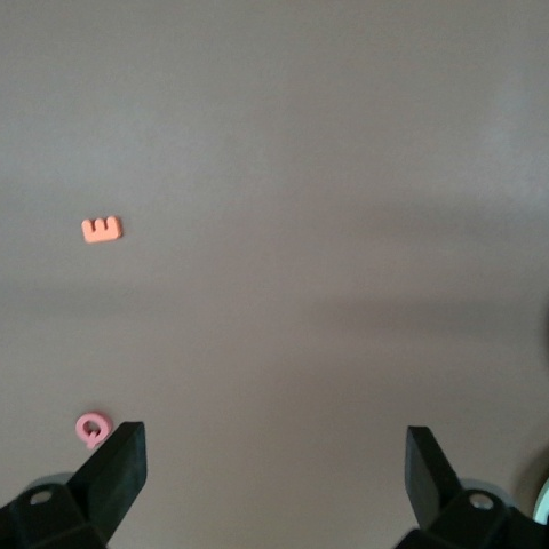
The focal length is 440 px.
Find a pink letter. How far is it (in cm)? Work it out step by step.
Location: (95, 429)
Edge pixels: (81, 440), (105, 415)
Span in pixels = √((105 - 81)² + (440 - 415)²) = 35 px
Real span ≈ 3.7 cm
Depth = focal length × real span / span in pixels = 440 × 3.7 / 35 = 46.5 cm
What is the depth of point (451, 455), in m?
0.461
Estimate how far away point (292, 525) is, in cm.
47.8
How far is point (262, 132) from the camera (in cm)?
39.5
